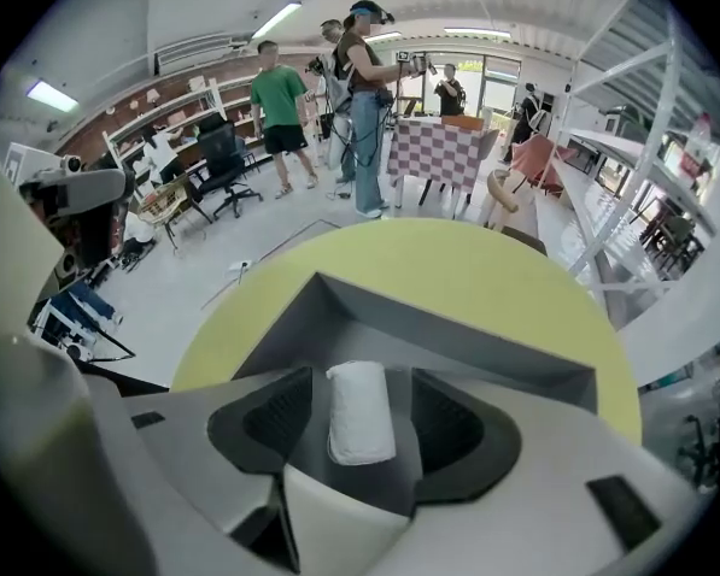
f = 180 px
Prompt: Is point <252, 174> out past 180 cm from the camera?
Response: Yes.

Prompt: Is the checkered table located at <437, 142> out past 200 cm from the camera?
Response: No.

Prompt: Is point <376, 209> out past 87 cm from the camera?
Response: Yes.

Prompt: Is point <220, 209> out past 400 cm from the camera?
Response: No.

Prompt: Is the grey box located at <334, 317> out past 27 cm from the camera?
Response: No.

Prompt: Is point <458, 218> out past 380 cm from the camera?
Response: No.

